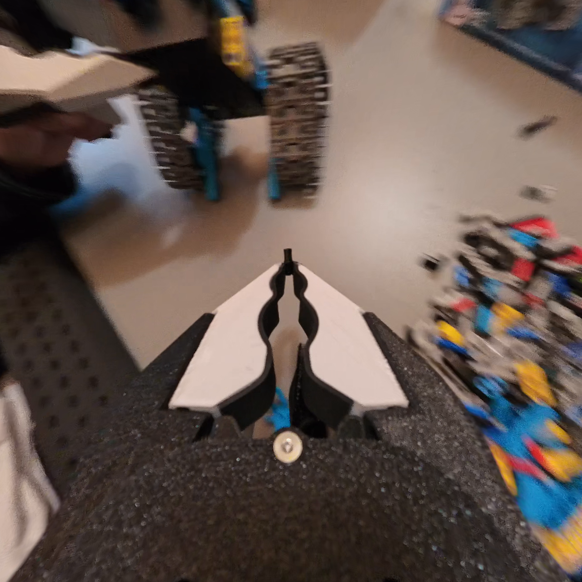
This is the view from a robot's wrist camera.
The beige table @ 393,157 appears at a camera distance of 8.9 inches.
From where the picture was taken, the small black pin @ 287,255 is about 6.1 inches away.
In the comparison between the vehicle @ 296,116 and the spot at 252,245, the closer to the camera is the vehicle @ 296,116.
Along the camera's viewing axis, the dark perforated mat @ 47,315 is 9.4 inches out.
